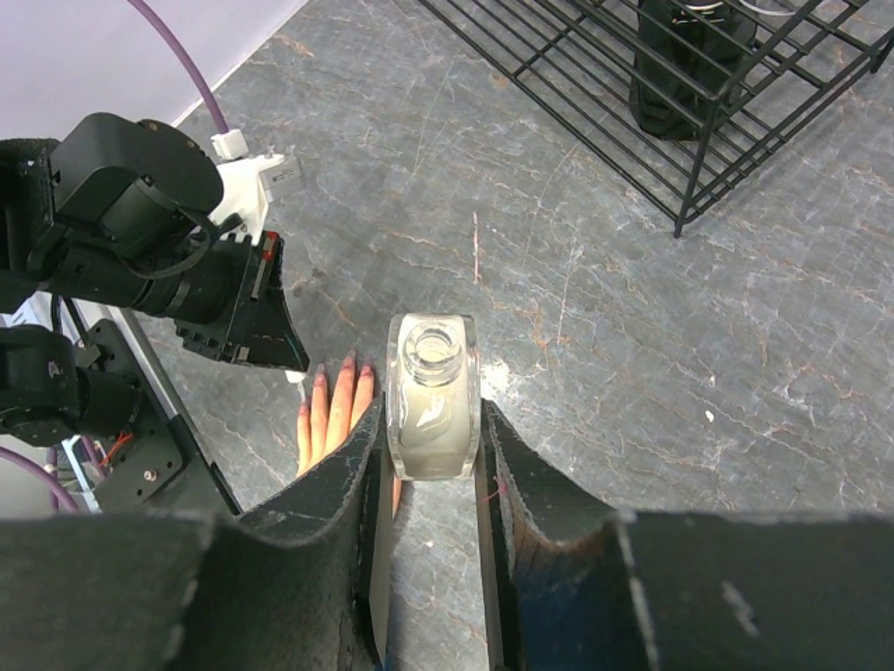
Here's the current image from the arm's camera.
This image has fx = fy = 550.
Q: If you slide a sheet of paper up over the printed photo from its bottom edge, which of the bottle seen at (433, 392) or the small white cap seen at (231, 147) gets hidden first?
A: the bottle
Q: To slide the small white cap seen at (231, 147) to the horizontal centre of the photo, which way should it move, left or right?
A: right
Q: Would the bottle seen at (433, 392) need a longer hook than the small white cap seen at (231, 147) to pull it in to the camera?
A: no
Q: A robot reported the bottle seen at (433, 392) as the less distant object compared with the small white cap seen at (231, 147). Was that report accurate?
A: yes
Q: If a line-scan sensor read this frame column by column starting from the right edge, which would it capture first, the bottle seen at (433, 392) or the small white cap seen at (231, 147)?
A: the bottle
